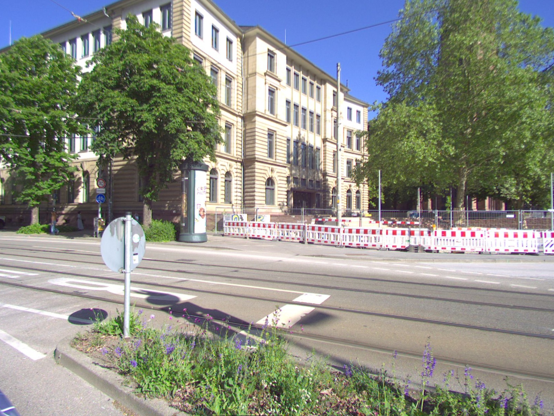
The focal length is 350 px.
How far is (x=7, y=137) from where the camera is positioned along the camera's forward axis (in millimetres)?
22879

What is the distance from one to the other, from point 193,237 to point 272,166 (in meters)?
18.6

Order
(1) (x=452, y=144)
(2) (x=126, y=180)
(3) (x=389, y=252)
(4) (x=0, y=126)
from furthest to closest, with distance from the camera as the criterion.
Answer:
(2) (x=126, y=180) → (1) (x=452, y=144) → (4) (x=0, y=126) → (3) (x=389, y=252)

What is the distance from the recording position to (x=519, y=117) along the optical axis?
23676mm

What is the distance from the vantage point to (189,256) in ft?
43.9

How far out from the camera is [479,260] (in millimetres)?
13241

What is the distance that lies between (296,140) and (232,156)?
10454mm

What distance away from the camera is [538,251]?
16099 mm

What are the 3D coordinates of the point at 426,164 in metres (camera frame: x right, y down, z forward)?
(12.67, -3.58, 30.37)

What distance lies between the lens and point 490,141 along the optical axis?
80.2 ft

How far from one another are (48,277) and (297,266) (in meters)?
6.68

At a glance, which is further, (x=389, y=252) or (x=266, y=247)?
(x=266, y=247)

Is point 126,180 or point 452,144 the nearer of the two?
point 452,144

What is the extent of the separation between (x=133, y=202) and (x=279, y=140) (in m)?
16.6

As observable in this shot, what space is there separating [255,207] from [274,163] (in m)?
5.26

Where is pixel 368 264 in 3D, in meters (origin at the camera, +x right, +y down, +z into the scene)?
(3.05, 1.83, 11.81)

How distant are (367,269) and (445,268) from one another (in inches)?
108

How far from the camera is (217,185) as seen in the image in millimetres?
31443

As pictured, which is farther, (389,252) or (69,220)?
(69,220)

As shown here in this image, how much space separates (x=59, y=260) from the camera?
11.0 meters

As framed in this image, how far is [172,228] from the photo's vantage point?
19741 millimetres

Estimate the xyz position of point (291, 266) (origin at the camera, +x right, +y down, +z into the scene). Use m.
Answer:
(0.42, 1.74, 10.69)

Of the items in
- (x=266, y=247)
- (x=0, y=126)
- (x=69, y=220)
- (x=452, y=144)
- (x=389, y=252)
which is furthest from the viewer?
(x=69, y=220)
